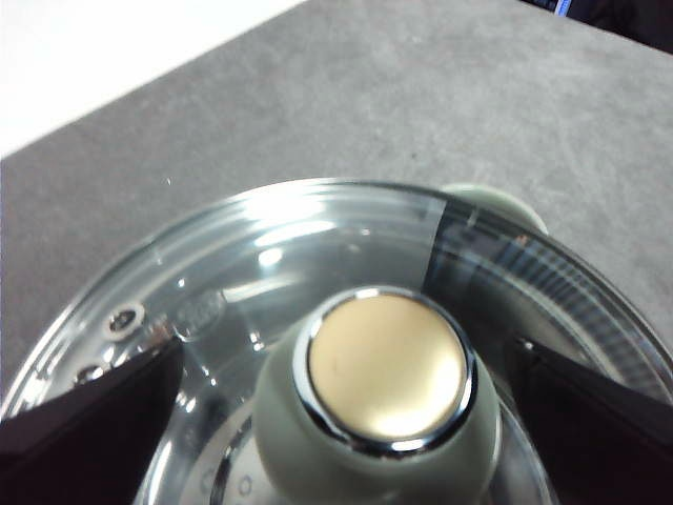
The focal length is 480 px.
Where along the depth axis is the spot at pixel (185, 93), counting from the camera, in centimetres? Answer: around 51.4 centimetres
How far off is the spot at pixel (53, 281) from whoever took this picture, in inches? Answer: around 14.2 inches
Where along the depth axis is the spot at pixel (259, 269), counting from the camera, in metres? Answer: around 0.215 metres
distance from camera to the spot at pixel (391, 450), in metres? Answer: around 0.109 metres
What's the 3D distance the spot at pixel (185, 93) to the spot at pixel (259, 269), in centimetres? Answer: around 37.2 centimetres
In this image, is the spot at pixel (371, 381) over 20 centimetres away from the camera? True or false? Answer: false
